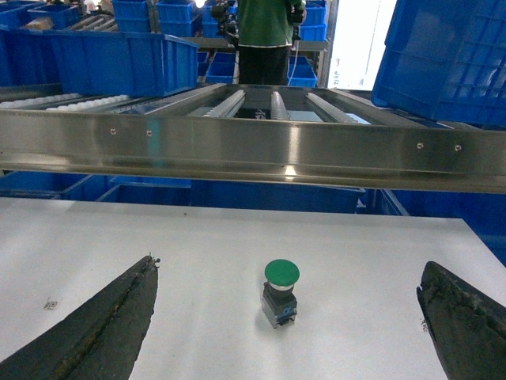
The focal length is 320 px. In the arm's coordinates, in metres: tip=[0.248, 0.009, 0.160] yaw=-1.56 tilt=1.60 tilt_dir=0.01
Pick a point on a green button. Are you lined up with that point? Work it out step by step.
Green button: at (281, 294)
Going straight down, the gripper lands: below the image
Offset right in the image ~ 0.019 m
Offset up in the image ~ 0.177 m
Image right, in the arm's axes = (cos(yaw), sin(yaw)) = (cos(-1.56), sin(-1.56)) = (0.011, -1.000)
Image up, in the arm's axes = (-sin(yaw), cos(yaw)) = (1.000, 0.011)
Move = offset right * image right + offset up * image up = 0.019 * (0.011, -1.000) + 0.177 * (1.000, 0.011) = (0.177, -0.017) m
Goal = tip + move = (0.248, 0.009) + (0.177, -0.017) = (0.425, -0.008) m
Length of the move = sqrt(0.177**2 + (-0.017)**2) = 0.178 m
Lined up (within 0.02 m)? 0.178 >= 0.02, so no
